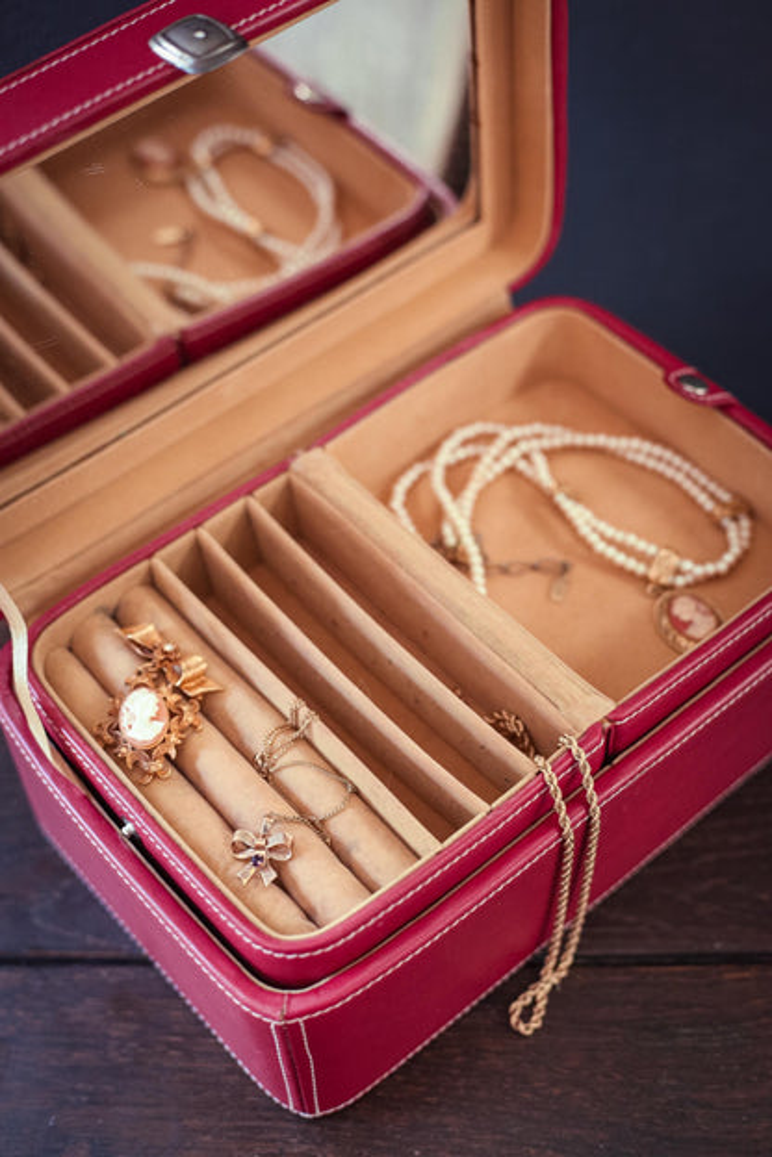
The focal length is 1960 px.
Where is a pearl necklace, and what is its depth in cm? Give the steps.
Location: (576, 512)
Endpoints: (416, 464), (743, 553)
Apparent size = √((743 − 416)² + (553 − 464)²) = 339 px
Actual size ≈ 11.4 cm
Depth = focal length × actual size / apparent size = 1960 × 11.4 / 339 = 65.9 cm
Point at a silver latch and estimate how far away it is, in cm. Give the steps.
Location: (197, 45)
Endpoints: (151, 45), (247, 45)
Apparent size = 247 − 151 = 96 px
Actual size ≈ 2.7 cm
Depth = focal length × actual size / apparent size = 1960 × 2.7 / 96 = 55.1 cm
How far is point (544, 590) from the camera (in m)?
0.644
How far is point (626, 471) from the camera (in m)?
0.675
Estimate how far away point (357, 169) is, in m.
0.679
